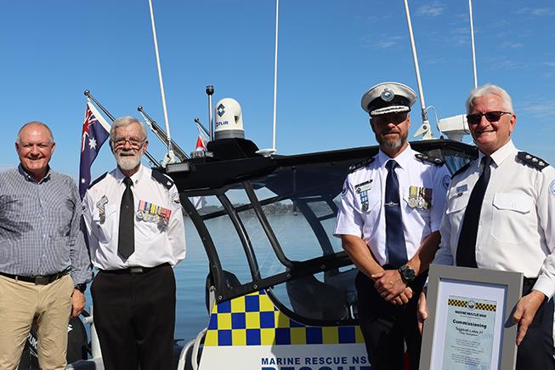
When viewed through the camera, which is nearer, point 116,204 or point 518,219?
point 518,219

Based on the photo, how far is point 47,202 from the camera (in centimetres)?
307

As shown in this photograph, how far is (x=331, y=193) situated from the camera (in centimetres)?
318

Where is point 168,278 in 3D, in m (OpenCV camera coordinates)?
(-0.56, 0.48, 3.00)

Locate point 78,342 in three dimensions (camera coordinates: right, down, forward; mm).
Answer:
(-1617, 1278, 4784)

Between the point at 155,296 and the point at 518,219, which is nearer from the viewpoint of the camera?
the point at 518,219

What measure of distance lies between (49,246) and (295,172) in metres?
1.33

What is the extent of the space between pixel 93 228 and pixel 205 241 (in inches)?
23.8

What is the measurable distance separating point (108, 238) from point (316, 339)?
1.17 metres

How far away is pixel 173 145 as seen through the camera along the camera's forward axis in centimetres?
350

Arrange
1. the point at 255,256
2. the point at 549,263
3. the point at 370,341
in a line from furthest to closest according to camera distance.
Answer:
the point at 255,256 → the point at 370,341 → the point at 549,263

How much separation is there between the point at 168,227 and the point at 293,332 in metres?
0.84

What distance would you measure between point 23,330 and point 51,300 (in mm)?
194

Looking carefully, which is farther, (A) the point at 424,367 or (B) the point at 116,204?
(B) the point at 116,204

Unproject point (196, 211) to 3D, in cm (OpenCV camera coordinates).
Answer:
(-45, 15, 329)

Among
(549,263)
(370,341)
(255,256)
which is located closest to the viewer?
(549,263)

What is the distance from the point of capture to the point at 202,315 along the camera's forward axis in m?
12.0

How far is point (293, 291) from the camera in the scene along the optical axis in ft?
10.0

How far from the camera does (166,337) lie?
3019 mm

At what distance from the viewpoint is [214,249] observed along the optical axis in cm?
325

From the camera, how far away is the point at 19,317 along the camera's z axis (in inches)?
118

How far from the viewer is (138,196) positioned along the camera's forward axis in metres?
3.03

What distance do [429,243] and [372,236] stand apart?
0.82 feet
